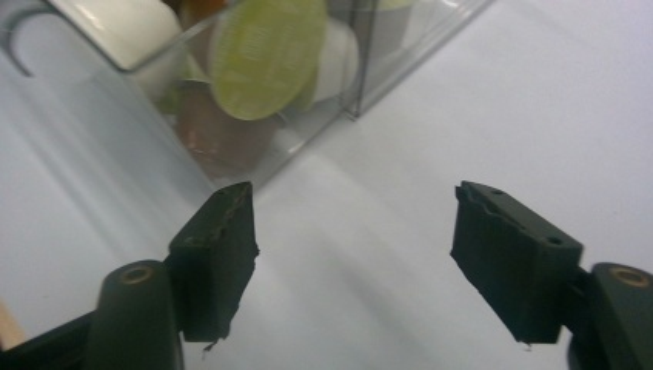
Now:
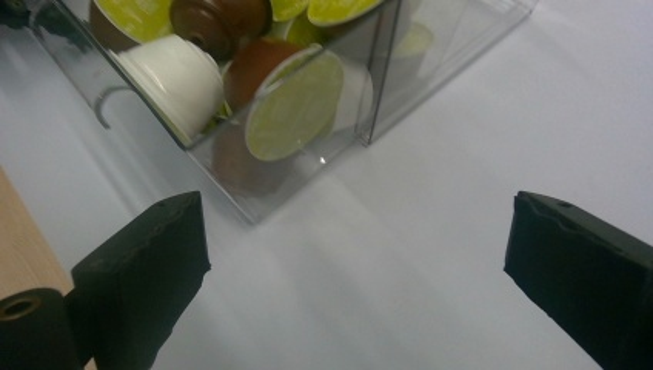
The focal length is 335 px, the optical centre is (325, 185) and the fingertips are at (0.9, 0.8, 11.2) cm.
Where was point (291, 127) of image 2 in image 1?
[267, 73]
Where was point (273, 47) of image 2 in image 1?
out of view
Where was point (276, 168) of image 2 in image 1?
[252, 137]
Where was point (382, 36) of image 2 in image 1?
out of view
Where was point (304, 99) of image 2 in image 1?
[280, 34]
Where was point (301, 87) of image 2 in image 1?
[275, 13]
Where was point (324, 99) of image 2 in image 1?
[304, 42]
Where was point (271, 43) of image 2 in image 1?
out of view
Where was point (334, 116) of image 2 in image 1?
[317, 74]
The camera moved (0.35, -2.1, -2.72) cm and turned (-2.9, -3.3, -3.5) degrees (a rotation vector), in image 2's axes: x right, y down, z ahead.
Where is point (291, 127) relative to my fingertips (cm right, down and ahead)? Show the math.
Same point in image 1: (267, 73)
Lens distortion: small
Without the rotation = (267, 73) rotated by (2.9, 3.3, 3.5) degrees = (293, 52)
Shift in y = 52 - 127 = -75 px
Pixels from centre = 52 - 185 = -133 px
Depth = (focal length · move down - pixels from centre · move ahead) / shift = (335 · (-2.1) - (-133) · (-2.72)) / (-75) = (-703.5 - 361.76) / (-75) = -1065.26 / (-75) = 14.2 cm
Right of the camera = (x - centre x) · depth / focal length = (291 - 325) · 14.2 / 335 = -1.4 cm
Down from the camera = (y - centre y) · depth / focal length = (127 - 185) · 14.2 / 335 = -2.5 cm
From the fingertips = (right, down, depth) - fingertips = (-1.4, -2.5, 14.2) - (0.9, 0.8, 11.2) = (-2.3, -3.3, 3.0) cm
Is that point where the fingertips would close? no
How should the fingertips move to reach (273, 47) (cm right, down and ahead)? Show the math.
Same point in image 1: out of view, so can't triangulate
Depth ≈ 12.9 cm
Right of the camera = (x - centre x) · depth / focal length = (273 - 325) · 12.9 / 335 = -2.0 cm
Down from the camera = (y - centre y) · depth / focal length = (47 - 185) · 12.9 / 335 = -5.3 cm
From the fingertips = (right, down, depth) - fingertips = (-2.0, -5.3, 12.9) - (0.9, 0.8, 11.2) = (-2.9, -6.1, 1.7) cm
Is that point where the fingertips would close? no
